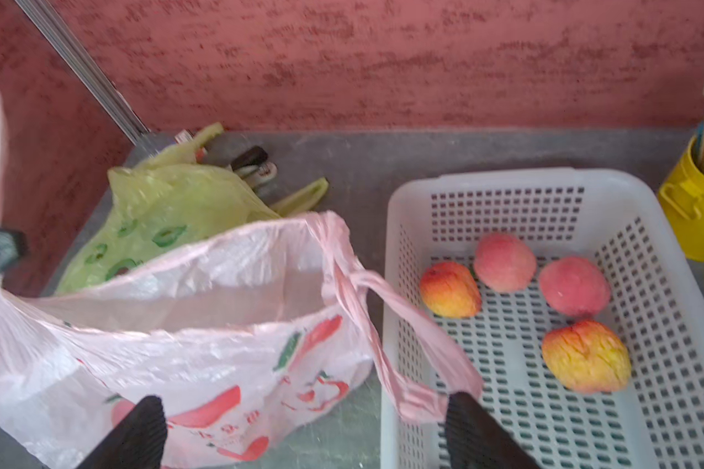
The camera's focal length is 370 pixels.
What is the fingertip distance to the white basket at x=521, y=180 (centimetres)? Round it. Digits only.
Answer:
43
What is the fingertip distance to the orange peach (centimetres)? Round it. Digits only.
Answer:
37
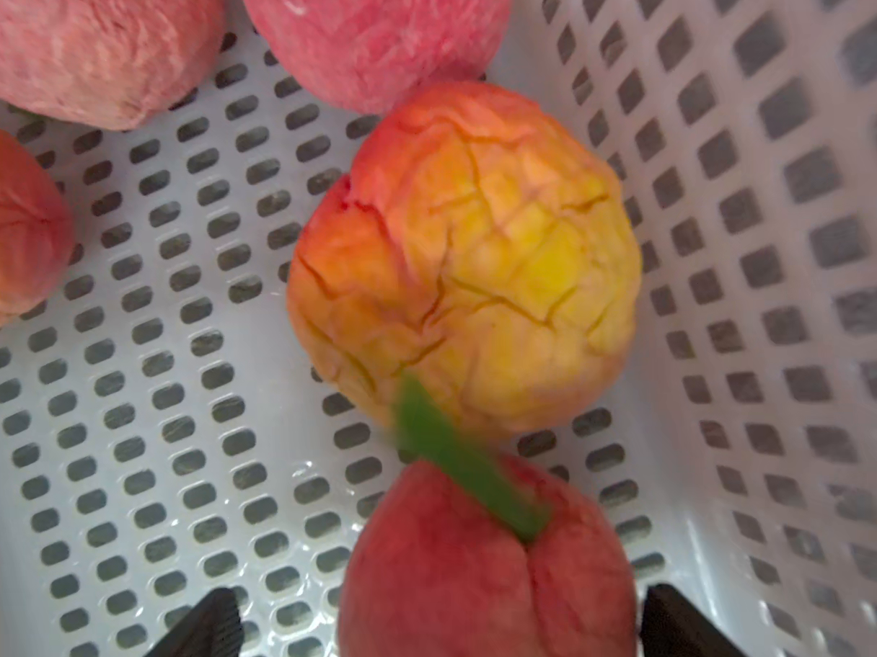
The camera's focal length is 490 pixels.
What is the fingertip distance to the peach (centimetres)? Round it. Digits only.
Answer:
2
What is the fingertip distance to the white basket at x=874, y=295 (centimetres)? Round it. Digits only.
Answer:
9
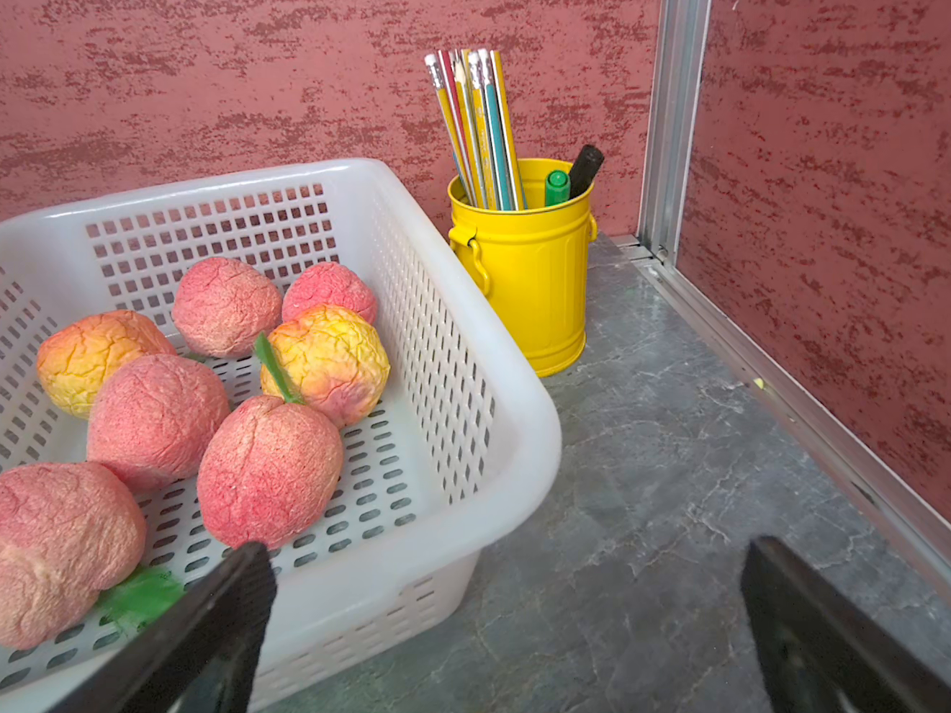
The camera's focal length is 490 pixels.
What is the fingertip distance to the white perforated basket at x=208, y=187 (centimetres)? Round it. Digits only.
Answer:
36
